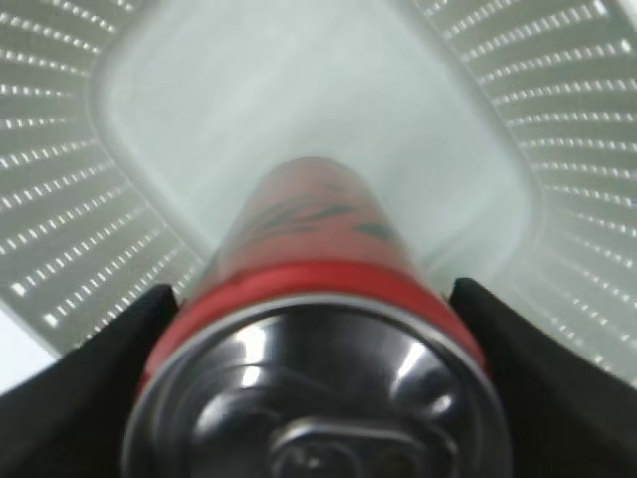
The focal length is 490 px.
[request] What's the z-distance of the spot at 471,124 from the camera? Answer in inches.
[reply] 7.3 in.
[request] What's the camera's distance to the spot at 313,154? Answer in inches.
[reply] 7.4 in.
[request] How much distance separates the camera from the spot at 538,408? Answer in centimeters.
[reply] 7.8 cm.
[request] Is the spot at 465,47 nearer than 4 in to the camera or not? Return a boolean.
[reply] False
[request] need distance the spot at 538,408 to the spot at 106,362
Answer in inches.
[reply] 2.8 in.
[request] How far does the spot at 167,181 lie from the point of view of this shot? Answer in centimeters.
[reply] 19.2 cm.
